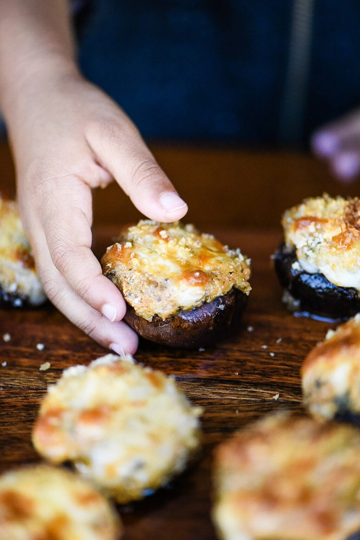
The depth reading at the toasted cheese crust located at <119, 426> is 20.0cm.
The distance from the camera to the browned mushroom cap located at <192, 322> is 25.2cm.
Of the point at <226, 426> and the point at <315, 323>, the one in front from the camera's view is the point at <226, 426>.
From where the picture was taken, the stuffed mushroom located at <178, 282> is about 24.7cm away.
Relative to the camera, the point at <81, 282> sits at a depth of 25.2cm.
